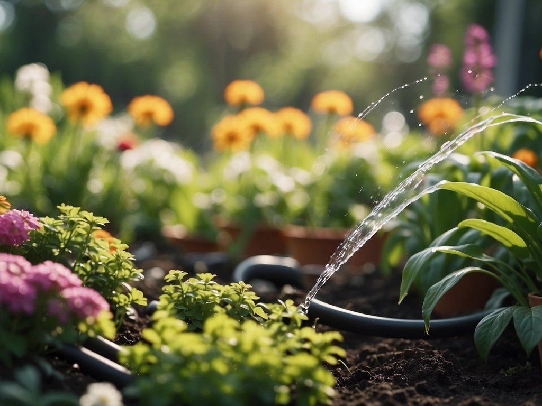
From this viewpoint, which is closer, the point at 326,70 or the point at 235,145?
the point at 235,145

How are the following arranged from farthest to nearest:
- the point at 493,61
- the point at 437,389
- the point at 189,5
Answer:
the point at 189,5 → the point at 493,61 → the point at 437,389

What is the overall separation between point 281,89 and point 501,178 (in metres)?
30.2

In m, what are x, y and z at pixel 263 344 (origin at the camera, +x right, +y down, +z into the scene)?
(-0.02, 0.30, 1.33)

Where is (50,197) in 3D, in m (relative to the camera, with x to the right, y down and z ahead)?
(-1.72, -0.04, 4.74)

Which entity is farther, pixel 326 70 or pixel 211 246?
pixel 326 70

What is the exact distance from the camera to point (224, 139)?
457 cm

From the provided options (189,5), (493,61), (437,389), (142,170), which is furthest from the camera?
(189,5)

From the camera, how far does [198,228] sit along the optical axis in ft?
15.3

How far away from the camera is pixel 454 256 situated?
7.79 ft

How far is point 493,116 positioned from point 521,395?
904 millimetres

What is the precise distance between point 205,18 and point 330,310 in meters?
31.4

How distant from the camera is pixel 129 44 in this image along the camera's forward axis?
3200cm

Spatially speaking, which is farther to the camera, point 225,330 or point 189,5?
point 189,5

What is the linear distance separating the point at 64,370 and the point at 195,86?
3082 cm

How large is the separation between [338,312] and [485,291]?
31.9 inches

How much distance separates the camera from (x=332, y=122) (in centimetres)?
461

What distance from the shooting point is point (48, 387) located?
1413 mm

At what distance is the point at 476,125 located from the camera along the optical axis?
1995 millimetres

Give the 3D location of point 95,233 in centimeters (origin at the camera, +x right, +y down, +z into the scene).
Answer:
(-56, 10, 194)

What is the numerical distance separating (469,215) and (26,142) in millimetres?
3170

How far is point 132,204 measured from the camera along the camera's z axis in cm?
508

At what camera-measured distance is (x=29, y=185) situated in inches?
172
